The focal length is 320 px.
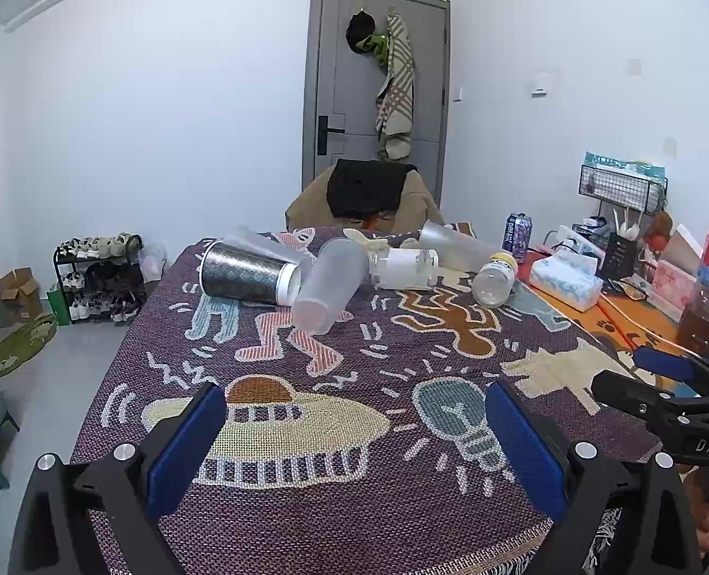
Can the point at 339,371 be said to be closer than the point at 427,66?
Yes

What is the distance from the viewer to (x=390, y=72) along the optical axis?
151.4cm

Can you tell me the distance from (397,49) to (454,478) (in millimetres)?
1962

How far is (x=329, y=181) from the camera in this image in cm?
120.0

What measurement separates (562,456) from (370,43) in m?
1.984

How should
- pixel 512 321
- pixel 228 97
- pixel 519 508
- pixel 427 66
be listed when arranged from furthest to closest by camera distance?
pixel 427 66, pixel 228 97, pixel 512 321, pixel 519 508

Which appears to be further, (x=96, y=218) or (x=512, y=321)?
(x=96, y=218)

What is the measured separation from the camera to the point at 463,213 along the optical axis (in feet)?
5.873

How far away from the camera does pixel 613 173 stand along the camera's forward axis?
64.7 cm

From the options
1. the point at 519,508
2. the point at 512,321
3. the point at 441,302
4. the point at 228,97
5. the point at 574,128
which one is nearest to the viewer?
the point at 519,508

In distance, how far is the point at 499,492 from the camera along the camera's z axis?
0.665ft

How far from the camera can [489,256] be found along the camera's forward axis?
23.52 inches

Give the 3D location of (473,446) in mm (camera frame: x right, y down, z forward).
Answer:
(106, 142, 249)

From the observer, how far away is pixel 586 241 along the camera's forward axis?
0.752 meters

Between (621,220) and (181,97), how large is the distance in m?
2.061

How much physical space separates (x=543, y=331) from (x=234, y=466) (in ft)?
1.452

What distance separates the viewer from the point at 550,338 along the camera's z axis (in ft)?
1.331

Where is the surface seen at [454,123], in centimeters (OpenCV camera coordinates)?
(61.2, -101.1, 174.2)

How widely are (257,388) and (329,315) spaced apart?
0.131 meters

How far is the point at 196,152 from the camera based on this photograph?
1.565 m

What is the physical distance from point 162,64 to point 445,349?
2.011m

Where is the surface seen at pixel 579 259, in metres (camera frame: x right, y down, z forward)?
(0.428, -0.055, 0.507)

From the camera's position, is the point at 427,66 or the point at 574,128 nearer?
the point at 574,128
